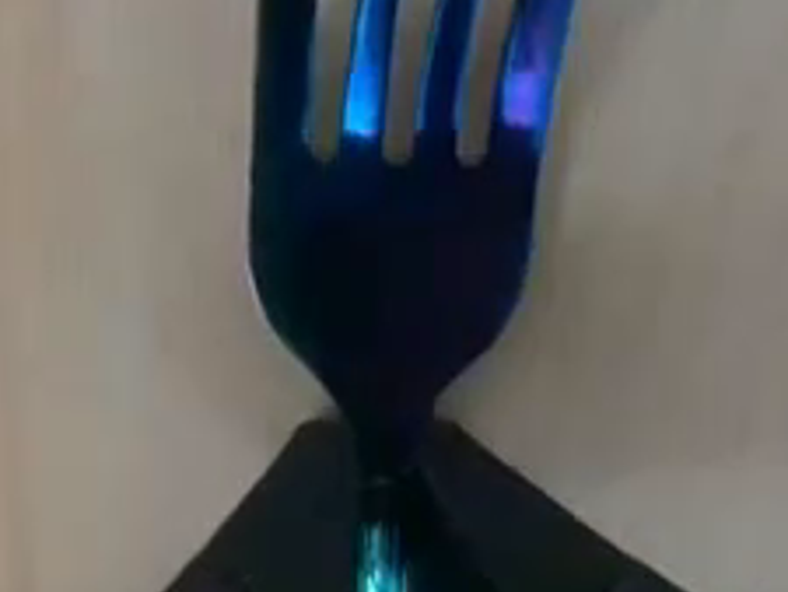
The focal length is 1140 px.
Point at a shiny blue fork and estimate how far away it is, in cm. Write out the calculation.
Location: (386, 239)
Edge pixels: (254, 202), (528, 260)
Apparent span = √((528 − 254)² + (260 − 202)²) = 280 px
Physical span ≈ 2.4 cm
Distance from the camera = focal length × physical span ÷ apparent span = 1140 × 2.4 ÷ 280 = 9.8 cm
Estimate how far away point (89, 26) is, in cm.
9.4
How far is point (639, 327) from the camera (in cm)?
10.4
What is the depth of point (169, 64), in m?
0.095
